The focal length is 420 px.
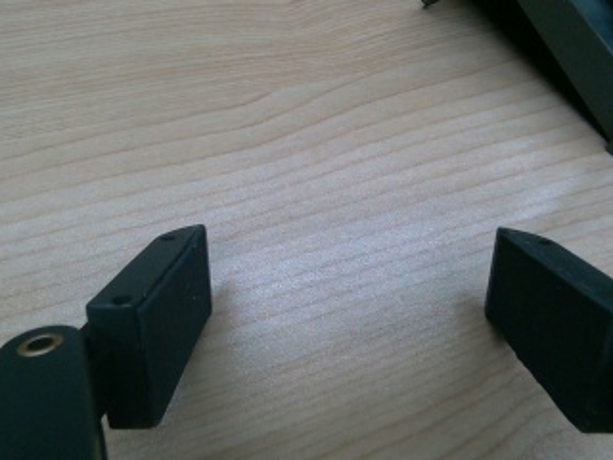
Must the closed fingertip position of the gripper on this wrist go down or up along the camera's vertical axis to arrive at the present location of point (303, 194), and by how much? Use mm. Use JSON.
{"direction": "up", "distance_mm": 18}

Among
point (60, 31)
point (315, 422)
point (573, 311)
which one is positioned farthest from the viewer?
point (60, 31)

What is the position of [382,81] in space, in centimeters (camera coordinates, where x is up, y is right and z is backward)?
(5.3, 2.7, -14.7)

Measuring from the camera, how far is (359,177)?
0.13 metres

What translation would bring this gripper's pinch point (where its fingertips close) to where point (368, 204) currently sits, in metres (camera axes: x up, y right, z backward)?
(0.015, 0.008, -0.011)

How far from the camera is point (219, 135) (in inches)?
5.35

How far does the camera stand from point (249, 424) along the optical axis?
0.316 ft

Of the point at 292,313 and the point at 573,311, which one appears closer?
the point at 573,311

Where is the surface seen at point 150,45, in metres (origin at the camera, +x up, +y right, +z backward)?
(0.069, -0.058, -0.156)

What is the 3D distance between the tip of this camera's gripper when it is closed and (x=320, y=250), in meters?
0.008

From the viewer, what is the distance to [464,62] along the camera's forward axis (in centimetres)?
15.1

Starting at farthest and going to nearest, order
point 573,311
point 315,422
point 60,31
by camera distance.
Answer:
1. point 60,31
2. point 315,422
3. point 573,311

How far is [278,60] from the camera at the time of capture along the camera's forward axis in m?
0.15

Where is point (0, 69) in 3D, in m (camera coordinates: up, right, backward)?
(0.057, -0.109, -0.149)

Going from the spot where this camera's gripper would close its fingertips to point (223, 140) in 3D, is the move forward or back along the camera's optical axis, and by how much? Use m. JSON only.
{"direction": "forward", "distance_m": 0.021}

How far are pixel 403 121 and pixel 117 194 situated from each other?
0.307ft

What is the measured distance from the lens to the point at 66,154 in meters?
0.13

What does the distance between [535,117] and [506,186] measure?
3.2cm

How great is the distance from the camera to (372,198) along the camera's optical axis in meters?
0.12

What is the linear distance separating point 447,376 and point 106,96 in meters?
0.14

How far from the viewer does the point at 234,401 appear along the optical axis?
99 millimetres

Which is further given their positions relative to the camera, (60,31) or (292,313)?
(60,31)

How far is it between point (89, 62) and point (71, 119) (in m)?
0.03

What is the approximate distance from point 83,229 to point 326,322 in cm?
7.4

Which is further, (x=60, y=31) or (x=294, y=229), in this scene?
(x=60, y=31)

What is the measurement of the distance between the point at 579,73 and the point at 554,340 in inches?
4.08

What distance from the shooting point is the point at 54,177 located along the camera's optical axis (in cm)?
12.8
